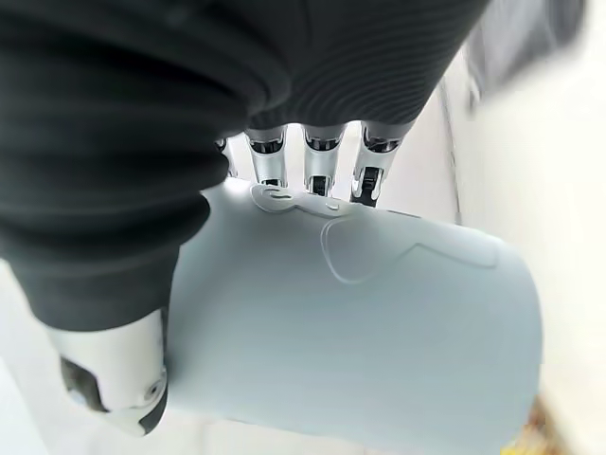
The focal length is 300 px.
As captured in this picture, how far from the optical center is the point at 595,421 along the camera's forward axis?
29.3 cm

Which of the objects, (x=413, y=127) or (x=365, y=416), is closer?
(x=365, y=416)

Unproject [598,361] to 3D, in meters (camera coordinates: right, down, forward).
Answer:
(0.305, 0.116, 0.288)

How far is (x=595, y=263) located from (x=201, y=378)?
37.9 cm

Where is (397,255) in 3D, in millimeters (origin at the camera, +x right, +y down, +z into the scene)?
(38, 4, 104)

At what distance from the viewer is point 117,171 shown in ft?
0.157

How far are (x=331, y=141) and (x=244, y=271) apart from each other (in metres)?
0.065

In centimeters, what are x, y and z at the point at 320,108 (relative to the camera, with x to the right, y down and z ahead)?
(0.9, -3.7, 8.2)

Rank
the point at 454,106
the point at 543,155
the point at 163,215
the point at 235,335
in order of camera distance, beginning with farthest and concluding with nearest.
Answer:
the point at 454,106 → the point at 543,155 → the point at 235,335 → the point at 163,215

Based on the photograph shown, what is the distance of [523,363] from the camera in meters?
0.099

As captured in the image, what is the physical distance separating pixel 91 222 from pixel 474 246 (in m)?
0.118

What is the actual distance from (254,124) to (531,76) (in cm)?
46.2

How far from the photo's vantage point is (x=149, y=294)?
0.068 metres

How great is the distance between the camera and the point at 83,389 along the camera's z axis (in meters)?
0.075

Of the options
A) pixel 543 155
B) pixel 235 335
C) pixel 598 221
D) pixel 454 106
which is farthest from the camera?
pixel 454 106

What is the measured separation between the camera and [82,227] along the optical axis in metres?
0.052

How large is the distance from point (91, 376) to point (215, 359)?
3.3 cm

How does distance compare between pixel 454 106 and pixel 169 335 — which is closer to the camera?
pixel 169 335

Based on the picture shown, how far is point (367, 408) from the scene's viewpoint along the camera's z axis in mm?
98

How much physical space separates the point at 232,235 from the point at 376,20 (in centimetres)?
6.9

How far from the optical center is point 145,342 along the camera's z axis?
0.247 feet

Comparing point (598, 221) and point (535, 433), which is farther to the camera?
point (535, 433)

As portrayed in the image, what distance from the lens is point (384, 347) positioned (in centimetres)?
9.7
